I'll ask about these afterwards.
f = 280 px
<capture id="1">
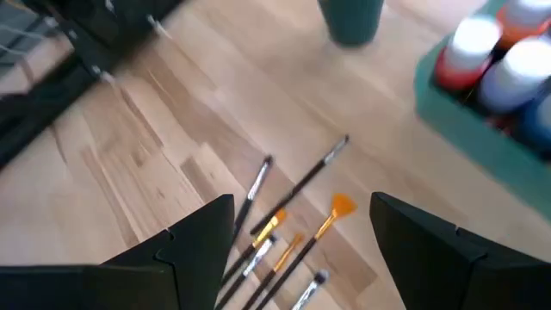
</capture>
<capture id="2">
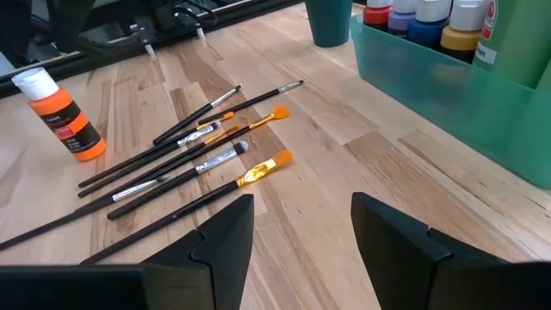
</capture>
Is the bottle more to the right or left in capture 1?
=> right
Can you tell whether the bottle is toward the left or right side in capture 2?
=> left
